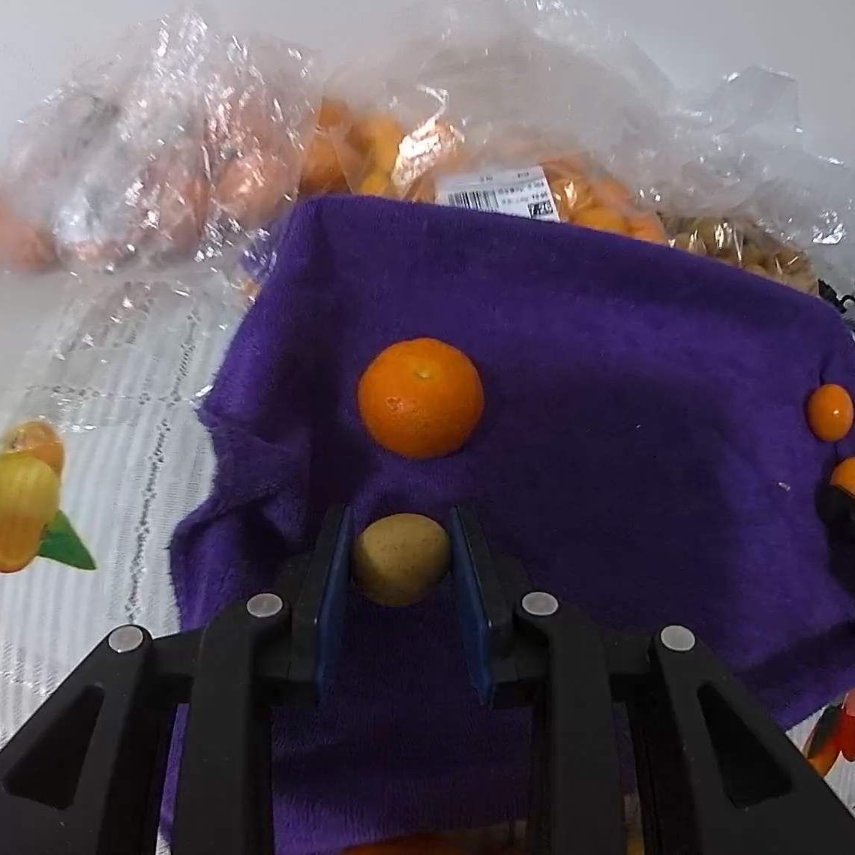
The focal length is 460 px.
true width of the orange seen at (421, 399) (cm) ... 3.9
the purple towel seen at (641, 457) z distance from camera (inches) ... 6.4
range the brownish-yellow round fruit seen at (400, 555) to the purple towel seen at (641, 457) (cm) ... 11.0
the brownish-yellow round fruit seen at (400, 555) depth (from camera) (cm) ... 10.8
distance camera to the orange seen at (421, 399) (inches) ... 5.4
